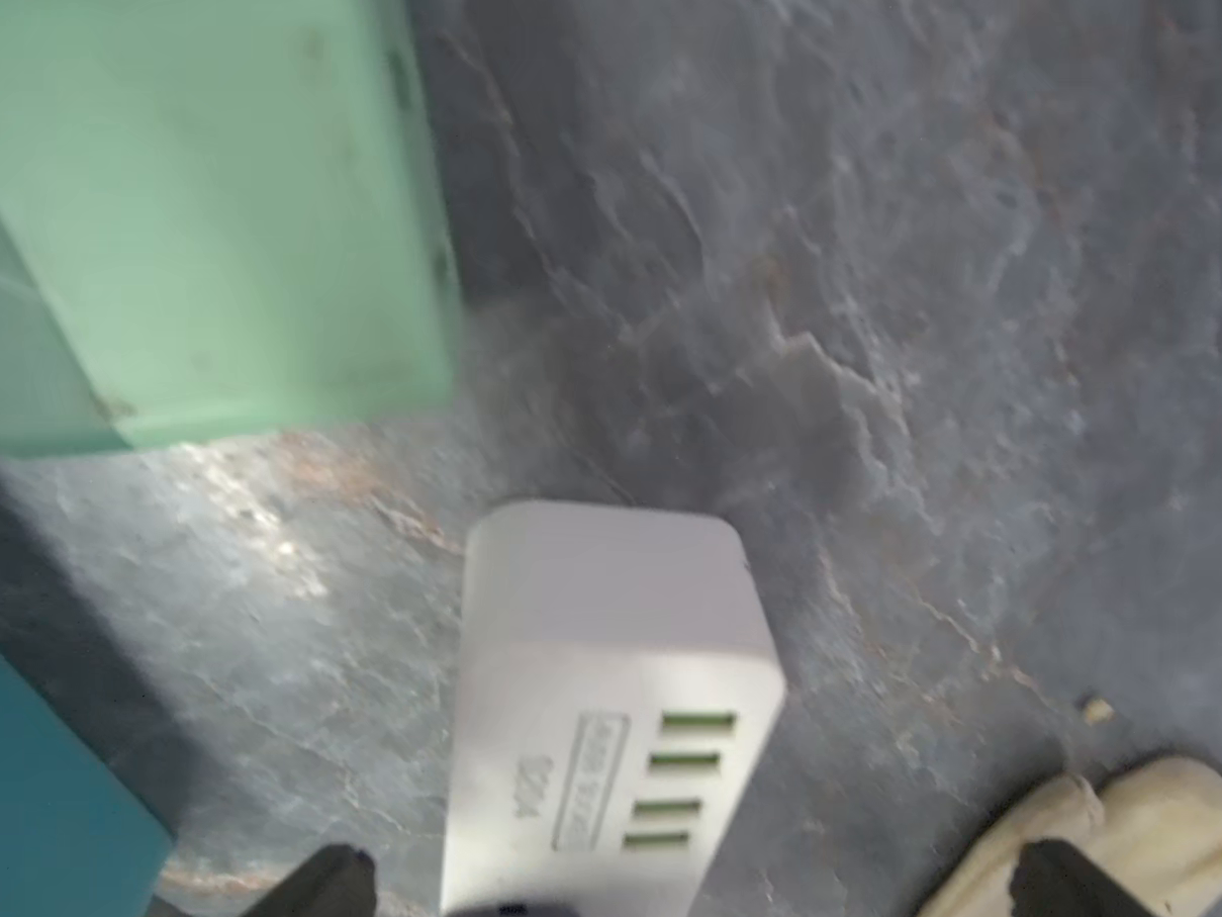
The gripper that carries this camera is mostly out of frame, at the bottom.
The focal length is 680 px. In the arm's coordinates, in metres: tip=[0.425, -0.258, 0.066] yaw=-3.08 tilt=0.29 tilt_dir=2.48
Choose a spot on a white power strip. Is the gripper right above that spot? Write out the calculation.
White power strip: at (621, 686)
Spot straight below the gripper: (658, 785)
Offset right in the picture: about -0.005 m
Offset up in the picture: about 0.022 m
Picture right, in the arm's axes = (cos(yaw), sin(yaw)) = (cos(-3.08), sin(-3.08)) = (-0.998, -0.062)
Picture up, in the arm's axes = (-sin(yaw), cos(yaw)) = (0.062, -0.998)
Move = offset right * picture right + offset up * picture up = -0.005 * (-0.998, -0.062) + 0.022 * (0.062, -0.998) = (0.006, -0.022) m
Goal = tip + move = (0.425, -0.258) + (0.006, -0.022) = (0.431, -0.280) m
Length of the move = sqrt(0.006^2 + (-0.022)^2) = 0.023 m
Lined up (within 0.02 m)? 0.023 >= 0.02, so no
